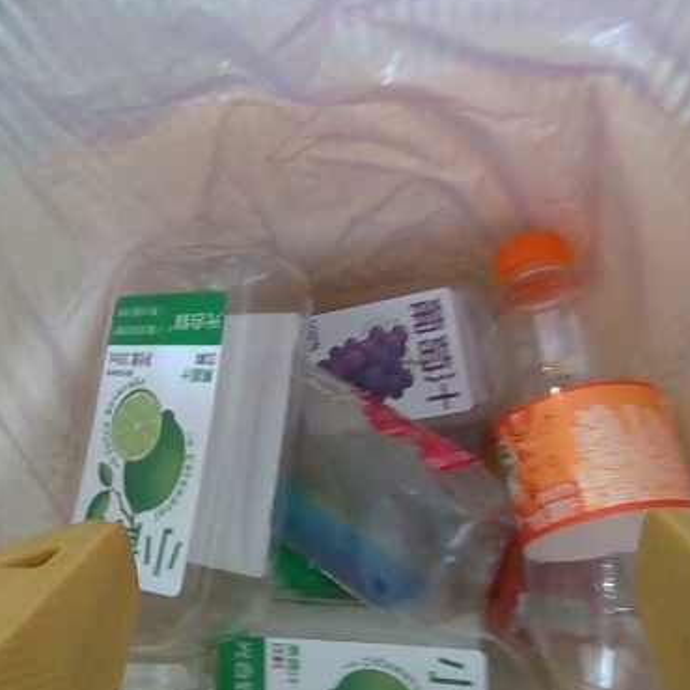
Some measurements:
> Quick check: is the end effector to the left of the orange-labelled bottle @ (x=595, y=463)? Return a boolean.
True
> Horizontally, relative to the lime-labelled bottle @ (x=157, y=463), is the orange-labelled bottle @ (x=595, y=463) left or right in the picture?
right
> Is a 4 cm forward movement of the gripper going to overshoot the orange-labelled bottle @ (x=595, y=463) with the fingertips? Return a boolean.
False
